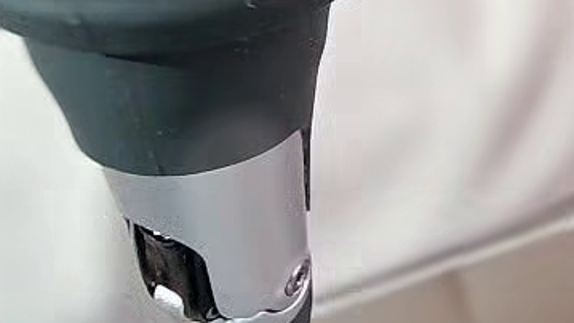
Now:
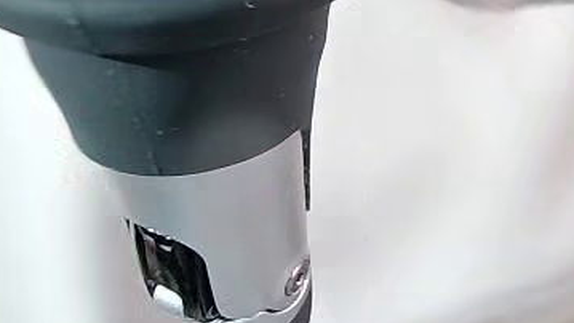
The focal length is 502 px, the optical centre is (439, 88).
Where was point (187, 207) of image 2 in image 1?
on the gripper
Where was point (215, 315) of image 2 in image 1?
on the gripper
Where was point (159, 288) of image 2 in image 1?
on the gripper
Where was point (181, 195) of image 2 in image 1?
on the gripper
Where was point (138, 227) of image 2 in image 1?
on the gripper
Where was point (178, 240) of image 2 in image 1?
on the gripper
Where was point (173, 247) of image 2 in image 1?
on the gripper
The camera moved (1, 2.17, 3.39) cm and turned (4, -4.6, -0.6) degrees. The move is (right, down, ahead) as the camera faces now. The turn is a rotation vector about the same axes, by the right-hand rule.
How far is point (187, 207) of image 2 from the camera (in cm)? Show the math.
Match in image 1: it moves with the camera, so can't triangulate
Depth ≈ 6.6 cm
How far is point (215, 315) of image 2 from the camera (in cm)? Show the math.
Match in image 1: it moves with the camera, so can't triangulate
Depth ≈ 7.9 cm
